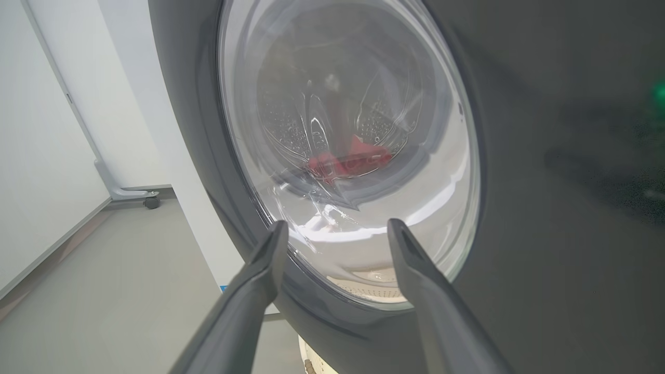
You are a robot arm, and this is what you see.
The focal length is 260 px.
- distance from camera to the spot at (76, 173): 82.2 cm
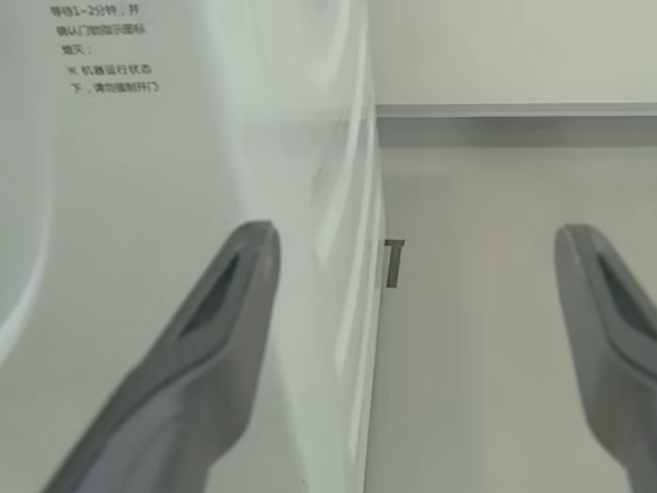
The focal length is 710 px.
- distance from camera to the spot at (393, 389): 61.7 cm
